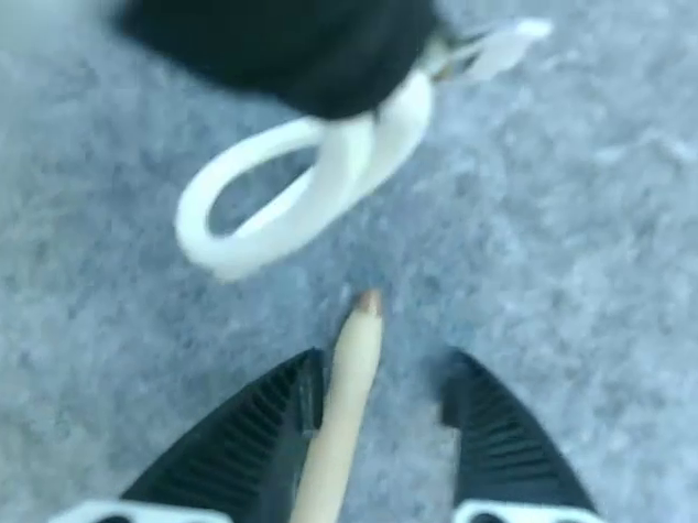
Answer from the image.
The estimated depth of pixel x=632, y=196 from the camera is 11.5 cm.
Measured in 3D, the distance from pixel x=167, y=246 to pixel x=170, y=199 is 1.2 cm.
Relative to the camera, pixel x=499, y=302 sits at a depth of 12.1 cm.
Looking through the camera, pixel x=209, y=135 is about 12.6 cm away.
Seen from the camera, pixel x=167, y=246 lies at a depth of 13.0 cm.
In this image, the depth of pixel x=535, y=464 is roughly 8.7 cm.
